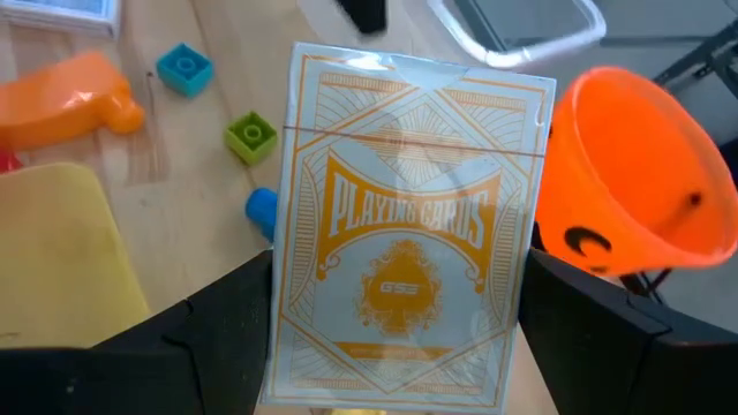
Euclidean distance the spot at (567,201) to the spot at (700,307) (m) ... 2.160
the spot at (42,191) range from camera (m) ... 0.217
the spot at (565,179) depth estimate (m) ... 0.276
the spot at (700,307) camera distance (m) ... 1.794
